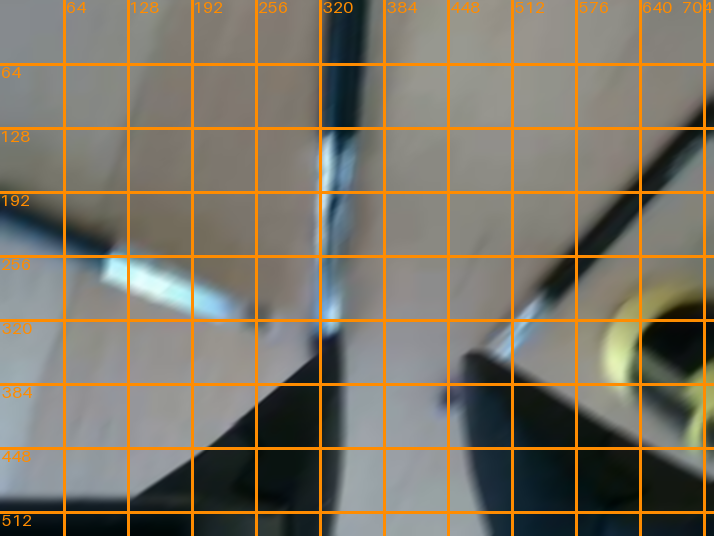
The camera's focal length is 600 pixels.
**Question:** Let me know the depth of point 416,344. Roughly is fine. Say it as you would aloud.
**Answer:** One hundred forty-nine millimetres.

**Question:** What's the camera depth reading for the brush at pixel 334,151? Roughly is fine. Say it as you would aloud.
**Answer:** One hundred twenty-seven millimetres.

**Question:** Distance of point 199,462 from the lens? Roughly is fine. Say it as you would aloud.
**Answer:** Sixty-five millimetres.

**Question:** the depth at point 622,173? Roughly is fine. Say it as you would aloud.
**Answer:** One hundred forty-seven millimetres.

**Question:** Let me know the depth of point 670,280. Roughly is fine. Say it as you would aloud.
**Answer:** One hundred sixty millimetres.

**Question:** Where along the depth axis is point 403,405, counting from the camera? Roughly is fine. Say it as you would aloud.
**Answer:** One hundred fifty-four millimetres.

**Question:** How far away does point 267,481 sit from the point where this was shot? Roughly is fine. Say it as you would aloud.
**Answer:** Sixty-one millimetres.

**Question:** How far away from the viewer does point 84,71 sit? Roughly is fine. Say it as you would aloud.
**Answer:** One hundred fifteen millimetres.

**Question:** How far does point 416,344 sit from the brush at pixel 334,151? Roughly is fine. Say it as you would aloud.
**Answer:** Fifty-two millimetres.

